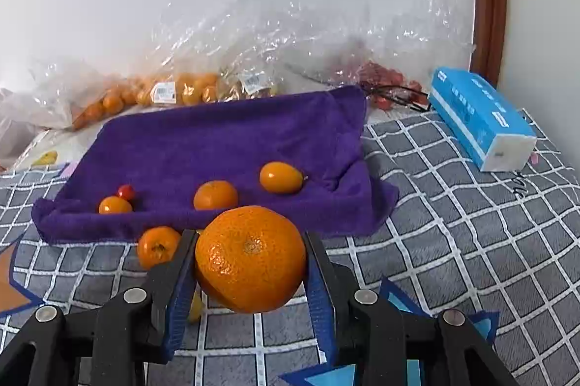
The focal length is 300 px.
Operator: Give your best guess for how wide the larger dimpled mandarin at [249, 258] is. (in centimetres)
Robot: ~3.7 cm
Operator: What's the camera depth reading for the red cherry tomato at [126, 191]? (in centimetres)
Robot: ~30.9 cm
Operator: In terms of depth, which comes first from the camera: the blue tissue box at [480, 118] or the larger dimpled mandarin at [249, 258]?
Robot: the larger dimpled mandarin
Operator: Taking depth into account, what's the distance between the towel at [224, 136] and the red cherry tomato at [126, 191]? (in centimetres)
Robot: ~15.1 cm
